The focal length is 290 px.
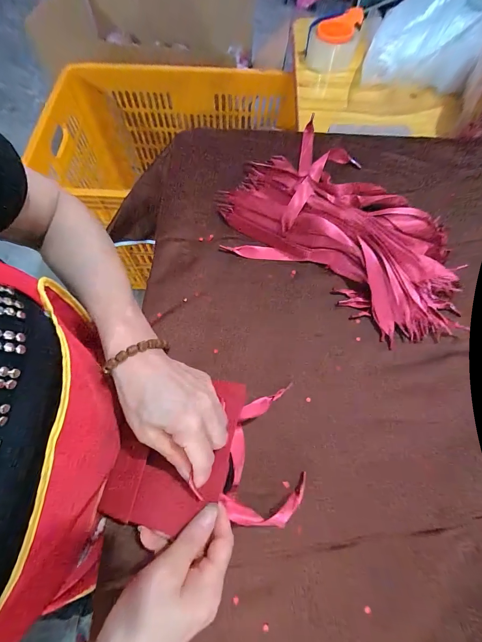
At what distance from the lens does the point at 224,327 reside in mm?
373

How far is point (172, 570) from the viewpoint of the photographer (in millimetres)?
205

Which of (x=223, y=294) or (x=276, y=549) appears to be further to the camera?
(x=223, y=294)

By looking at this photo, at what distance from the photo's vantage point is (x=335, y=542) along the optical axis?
28.8cm

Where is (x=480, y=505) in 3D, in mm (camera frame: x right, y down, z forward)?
(244, 188, 299)

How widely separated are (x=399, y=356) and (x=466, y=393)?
8.5 cm

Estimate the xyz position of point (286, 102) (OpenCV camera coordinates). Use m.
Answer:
(0.127, -0.617, 0.827)

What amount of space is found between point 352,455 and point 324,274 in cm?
22.4

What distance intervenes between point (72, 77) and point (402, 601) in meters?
1.244

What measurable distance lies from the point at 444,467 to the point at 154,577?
0.987 feet

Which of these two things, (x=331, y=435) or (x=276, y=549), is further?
(x=331, y=435)

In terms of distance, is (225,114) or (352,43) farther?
(225,114)

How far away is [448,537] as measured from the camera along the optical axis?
29.1 centimetres

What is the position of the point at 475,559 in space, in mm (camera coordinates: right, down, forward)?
(229, 233, 286)

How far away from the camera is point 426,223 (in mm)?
397

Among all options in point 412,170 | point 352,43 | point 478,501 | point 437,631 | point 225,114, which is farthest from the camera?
point 225,114

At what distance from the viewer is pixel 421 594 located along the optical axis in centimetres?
27.4

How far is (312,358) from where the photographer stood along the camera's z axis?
13.96 inches

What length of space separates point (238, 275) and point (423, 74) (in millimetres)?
622

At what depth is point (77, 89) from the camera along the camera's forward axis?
83.7 centimetres

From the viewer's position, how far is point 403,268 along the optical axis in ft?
1.231

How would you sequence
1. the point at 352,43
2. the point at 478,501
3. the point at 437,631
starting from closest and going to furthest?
the point at 437,631, the point at 478,501, the point at 352,43

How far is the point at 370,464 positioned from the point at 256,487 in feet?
0.413
